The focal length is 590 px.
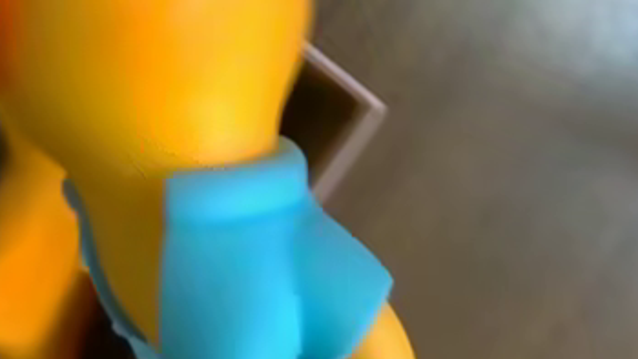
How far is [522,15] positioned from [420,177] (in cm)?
9.1

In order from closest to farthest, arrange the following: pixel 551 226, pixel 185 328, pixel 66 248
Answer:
pixel 185 328, pixel 66 248, pixel 551 226

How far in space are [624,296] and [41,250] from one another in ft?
0.96

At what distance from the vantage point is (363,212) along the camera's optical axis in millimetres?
294

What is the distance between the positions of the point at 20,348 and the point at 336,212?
15.2cm

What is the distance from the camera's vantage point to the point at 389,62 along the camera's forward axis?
284mm

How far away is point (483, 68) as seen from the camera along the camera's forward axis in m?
0.30

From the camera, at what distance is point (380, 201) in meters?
0.29

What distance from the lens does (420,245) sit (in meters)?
0.30

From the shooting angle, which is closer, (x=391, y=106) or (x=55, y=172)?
(x=55, y=172)

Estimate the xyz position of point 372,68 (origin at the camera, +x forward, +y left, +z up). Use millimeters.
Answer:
(283, -24, 53)

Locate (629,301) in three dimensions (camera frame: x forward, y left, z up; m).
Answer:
(0.338, -0.162, -0.064)

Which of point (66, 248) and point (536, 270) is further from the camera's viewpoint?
point (536, 270)

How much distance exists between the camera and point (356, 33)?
0.913 ft

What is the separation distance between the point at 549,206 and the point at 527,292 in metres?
0.05

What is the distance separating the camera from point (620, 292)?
0.34m

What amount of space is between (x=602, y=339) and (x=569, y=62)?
148 mm

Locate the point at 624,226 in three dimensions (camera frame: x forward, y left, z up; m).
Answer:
(0.329, -0.155, -0.024)

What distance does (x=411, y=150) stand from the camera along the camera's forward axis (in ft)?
0.97

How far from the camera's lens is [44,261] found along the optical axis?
204mm

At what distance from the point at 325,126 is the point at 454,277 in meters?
0.15

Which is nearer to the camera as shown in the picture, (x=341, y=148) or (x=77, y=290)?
(x=341, y=148)

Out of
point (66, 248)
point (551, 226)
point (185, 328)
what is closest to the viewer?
point (185, 328)
